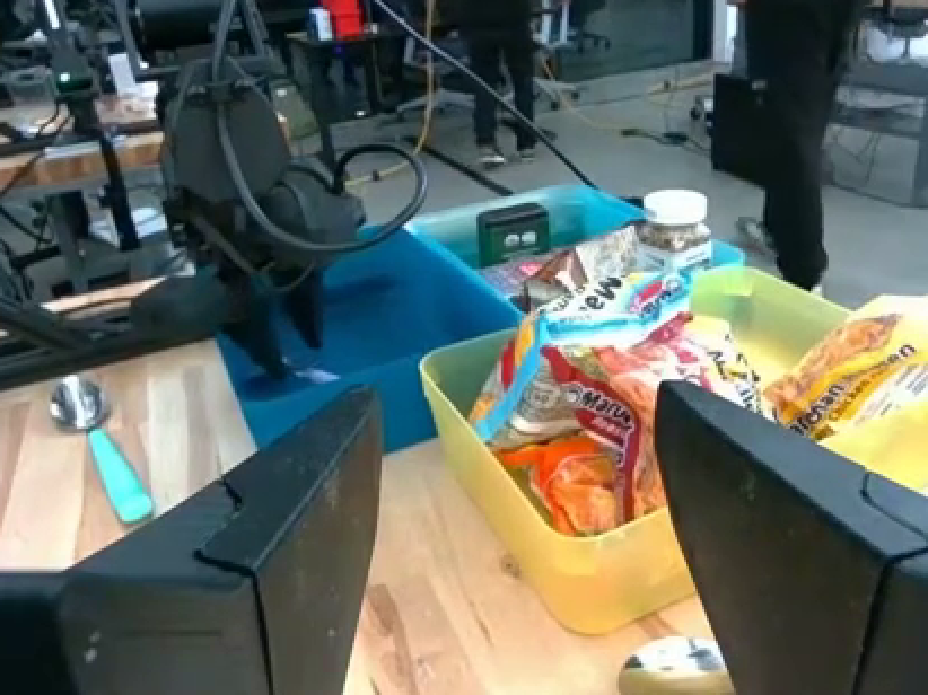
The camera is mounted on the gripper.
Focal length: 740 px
[INFO] gripper-frame up/down to the blue handle: 0.21 metres down
[INFO] the blue handle left/right from fingers: 0.22 metres to the left
[INFO] wrist-cam end effector alignment to the yellow bin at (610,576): 0.05 metres to the right / 0.17 metres down
[INFO] axial distance tip to the yellow bin: 0.16 metres
[INFO] jaw tips to the blue handle forward along the gripper's pointing direction: 0.29 metres
